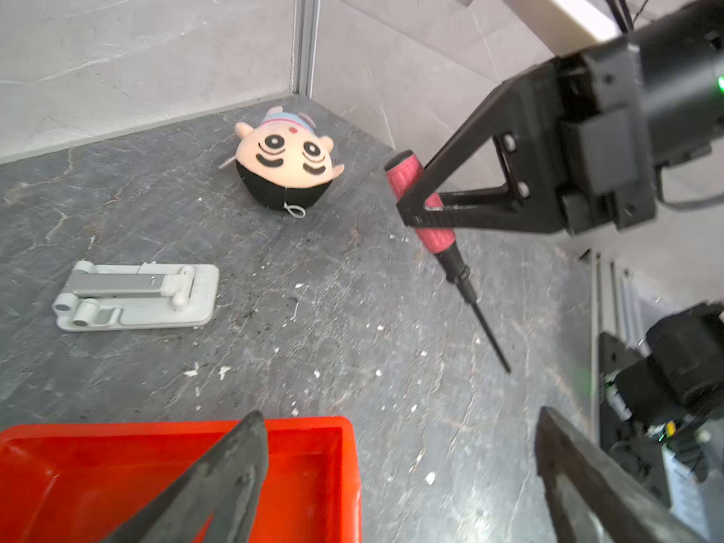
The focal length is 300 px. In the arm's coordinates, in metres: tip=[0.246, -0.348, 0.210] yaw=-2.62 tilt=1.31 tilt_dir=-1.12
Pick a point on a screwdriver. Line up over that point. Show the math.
Screwdriver: pixel (455, 266)
Spot straight below the gripper: (336, 527)
Offset right in the image ≈ 0.041 m
Offset up in the image ≈ 0.100 m
Image right, in the arm's axes = (cos(yaw), sin(yaw)) = (cos(-2.62), sin(-2.62)) = (-0.867, -0.498)
Image up, in the arm's axes = (-sin(yaw), cos(yaw)) = (0.498, -0.867)
Move = offset right · image right + offset up · image up = 0.041 · (-0.867, -0.498) + 0.100 · (0.498, -0.867) = (0.014, -0.107) m
Target = tip + move = (0.246, -0.348) + (0.014, -0.107) = (0.260, -0.455) m
Length of the move = √(0.014² + (-0.107)²) = 0.108 m
Lined up before the move (within 0.02 m)? 0.108 ≥ 0.02, so no
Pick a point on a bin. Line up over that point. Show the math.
Bin: pixel (156, 426)
Spot straight below the gripper: (336, 527)
Offset right in the image ≈ -0.121 m
Offset up in the image ≈ 0.043 m
Image right, in the arm's axes = (cos(yaw), sin(yaw)) = (cos(-2.62), sin(-2.62)) = (-0.867, -0.498)
Image up, in the arm's axes = (-sin(yaw), cos(yaw)) = (0.498, -0.867)
Move = offset right · image right + offset up · image up = -0.121 · (-0.867, -0.498) + 0.043 · (0.498, -0.867) = (0.126, 0.023) m
Target = tip + move = (0.246, -0.348) + (0.126, 0.023) = (0.372, -0.325) m
Length of the move = √(0.126² + 0.023²) = 0.128 m
Lined up before the move (within 0.02 m)? 0.128 ≥ 0.02, so no
